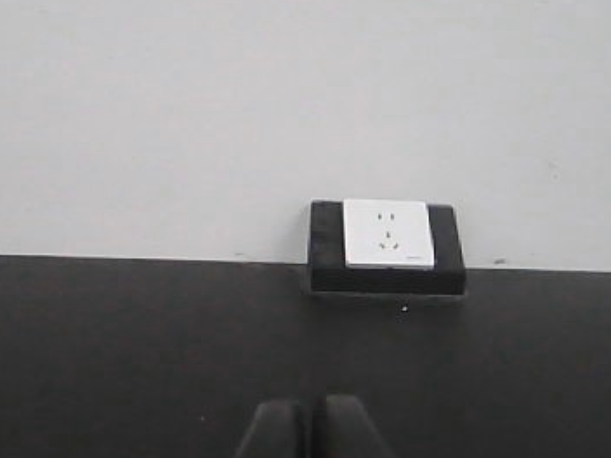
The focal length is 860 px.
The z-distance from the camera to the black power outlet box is 795 millimetres.
